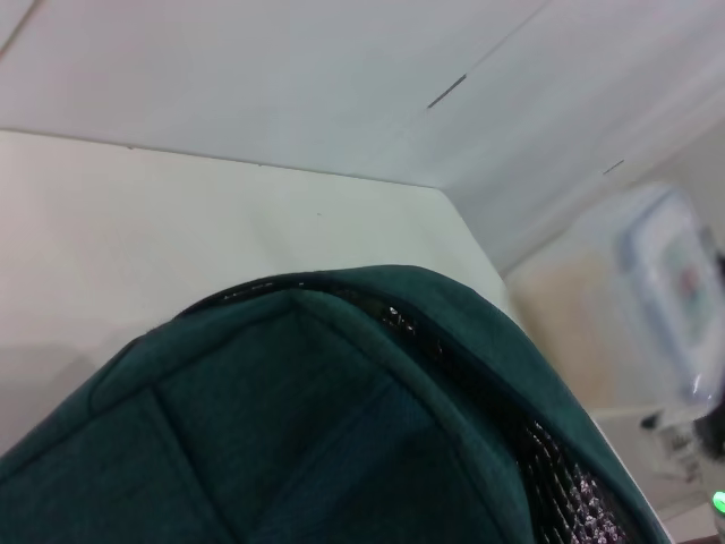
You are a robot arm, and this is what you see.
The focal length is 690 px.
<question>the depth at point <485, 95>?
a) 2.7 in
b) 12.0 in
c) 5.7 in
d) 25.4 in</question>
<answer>d</answer>
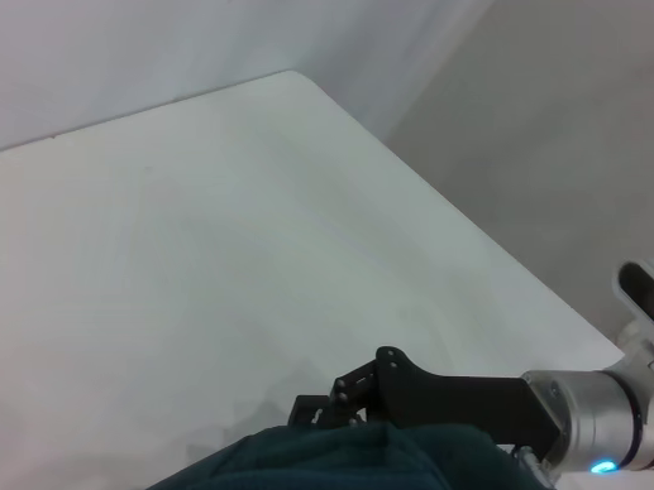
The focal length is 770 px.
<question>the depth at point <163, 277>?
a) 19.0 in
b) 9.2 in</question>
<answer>a</answer>
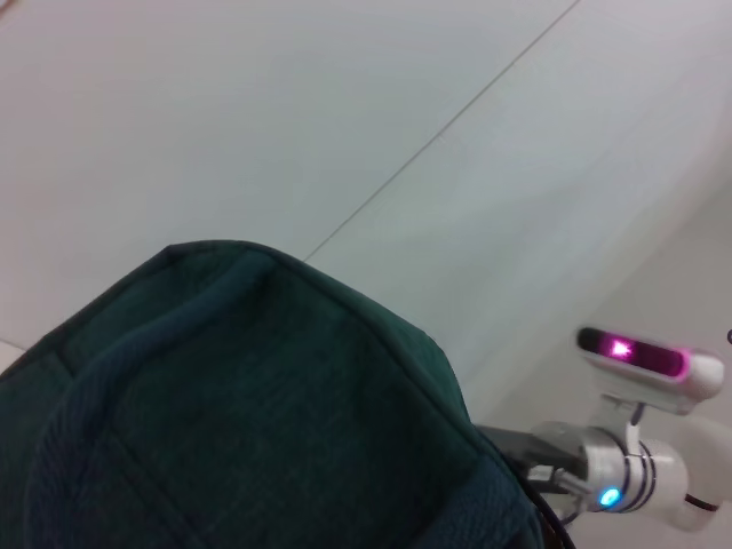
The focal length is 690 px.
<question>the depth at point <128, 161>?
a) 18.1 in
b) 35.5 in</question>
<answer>a</answer>
